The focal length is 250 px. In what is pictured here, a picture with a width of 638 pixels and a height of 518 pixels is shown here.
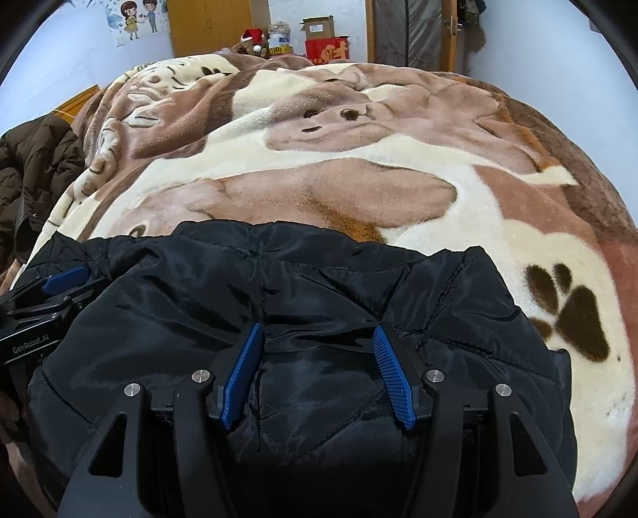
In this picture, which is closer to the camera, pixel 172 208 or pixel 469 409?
pixel 469 409

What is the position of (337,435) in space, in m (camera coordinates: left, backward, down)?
(-0.008, -0.083, 0.069)

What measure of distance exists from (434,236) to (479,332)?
9.7 cm

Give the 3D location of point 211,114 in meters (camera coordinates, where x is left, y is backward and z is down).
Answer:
(0.215, -0.394, -0.310)

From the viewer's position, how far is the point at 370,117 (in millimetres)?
352

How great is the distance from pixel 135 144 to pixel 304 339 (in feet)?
1.90

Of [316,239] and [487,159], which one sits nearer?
[316,239]

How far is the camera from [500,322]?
0.11m

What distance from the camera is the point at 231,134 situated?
0.38 metres

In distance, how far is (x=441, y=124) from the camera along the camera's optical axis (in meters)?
0.33

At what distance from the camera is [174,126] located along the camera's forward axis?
0.39 metres

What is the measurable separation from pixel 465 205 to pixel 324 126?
25.4 cm

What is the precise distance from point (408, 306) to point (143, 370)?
0.510ft

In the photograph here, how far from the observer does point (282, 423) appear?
0.09 meters

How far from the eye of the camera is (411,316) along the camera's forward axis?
0.13 meters

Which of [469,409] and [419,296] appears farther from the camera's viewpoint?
[419,296]

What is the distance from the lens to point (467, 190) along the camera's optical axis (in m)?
0.21
